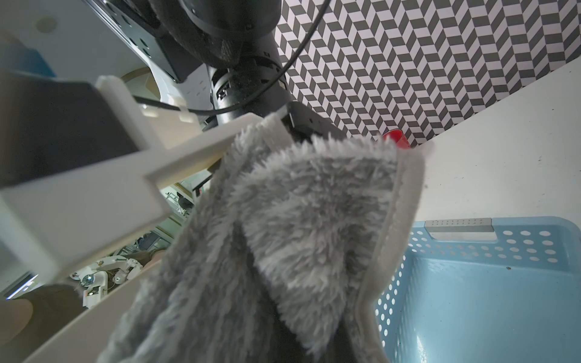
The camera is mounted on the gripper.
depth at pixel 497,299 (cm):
28.1
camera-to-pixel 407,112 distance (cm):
58.6
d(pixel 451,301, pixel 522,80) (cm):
49.3
